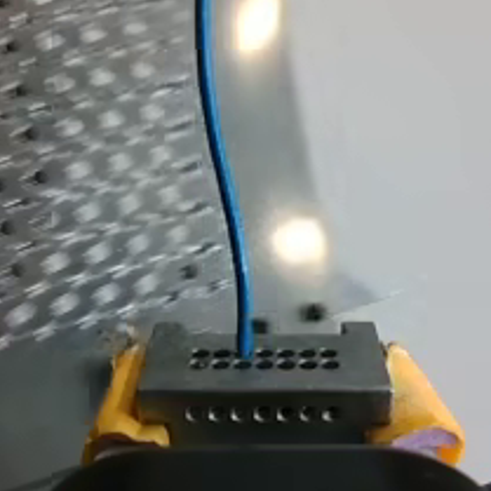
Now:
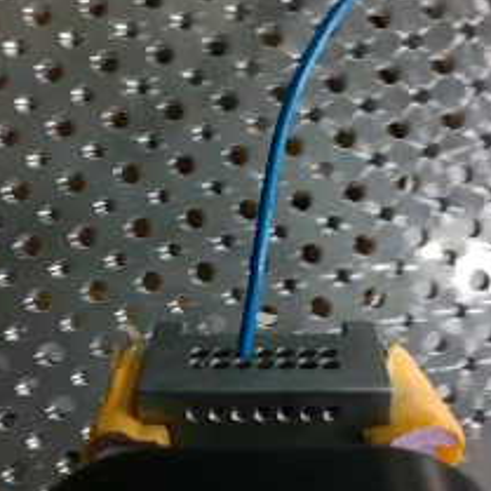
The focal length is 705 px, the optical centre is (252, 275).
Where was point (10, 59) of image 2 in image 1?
out of view
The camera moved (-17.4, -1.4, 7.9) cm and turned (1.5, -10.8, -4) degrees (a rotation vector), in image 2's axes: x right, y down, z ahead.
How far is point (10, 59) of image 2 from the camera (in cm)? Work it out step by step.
Same point in image 1: out of view, so can't triangulate
Depth by eye: about 25.2 cm
